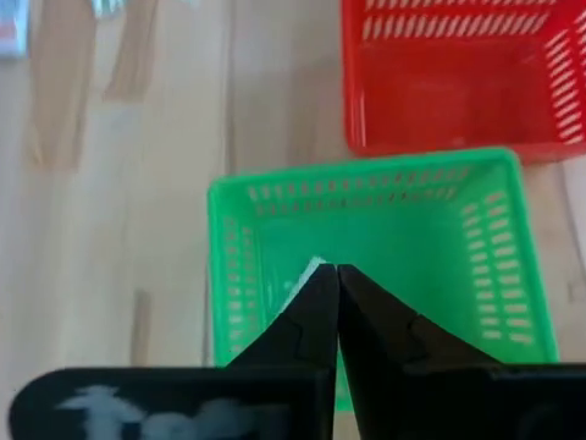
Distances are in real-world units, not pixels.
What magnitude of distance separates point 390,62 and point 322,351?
245 mm

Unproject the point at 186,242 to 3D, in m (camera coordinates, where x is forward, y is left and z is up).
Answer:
(0.252, 0.067, -0.014)

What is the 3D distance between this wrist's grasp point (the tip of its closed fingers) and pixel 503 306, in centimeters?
13.3

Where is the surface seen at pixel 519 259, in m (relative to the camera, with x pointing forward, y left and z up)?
(0.184, -0.108, -0.019)

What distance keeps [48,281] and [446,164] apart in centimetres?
24.6

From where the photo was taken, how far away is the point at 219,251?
0.631 ft

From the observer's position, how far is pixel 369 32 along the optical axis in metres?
0.260

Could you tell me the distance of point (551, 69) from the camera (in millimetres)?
251

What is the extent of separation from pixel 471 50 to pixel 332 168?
0.150m

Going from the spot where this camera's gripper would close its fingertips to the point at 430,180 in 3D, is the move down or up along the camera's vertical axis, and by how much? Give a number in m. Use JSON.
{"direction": "up", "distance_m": 0.039}

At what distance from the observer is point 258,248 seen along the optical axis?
24.6cm

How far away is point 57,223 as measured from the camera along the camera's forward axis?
259 mm

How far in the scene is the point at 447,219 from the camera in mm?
240

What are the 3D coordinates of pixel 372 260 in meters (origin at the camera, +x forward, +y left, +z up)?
(0.241, -0.049, -0.025)

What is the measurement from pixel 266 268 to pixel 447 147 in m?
0.136

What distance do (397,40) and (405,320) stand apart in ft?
0.789

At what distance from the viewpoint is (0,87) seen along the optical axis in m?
0.281

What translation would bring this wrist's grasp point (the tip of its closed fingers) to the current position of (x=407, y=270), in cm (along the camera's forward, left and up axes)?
(12.9, -5.4, -1.3)

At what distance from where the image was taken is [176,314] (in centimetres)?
24.3

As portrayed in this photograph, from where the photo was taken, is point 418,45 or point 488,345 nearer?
point 488,345

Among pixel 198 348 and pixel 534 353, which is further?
pixel 198 348

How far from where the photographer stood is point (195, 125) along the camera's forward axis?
26.7 centimetres

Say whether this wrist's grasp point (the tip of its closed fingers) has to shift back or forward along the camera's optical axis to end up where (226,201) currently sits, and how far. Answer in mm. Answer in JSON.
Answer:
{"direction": "forward", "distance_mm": 96}

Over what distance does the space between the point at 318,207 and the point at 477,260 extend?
0.096 m
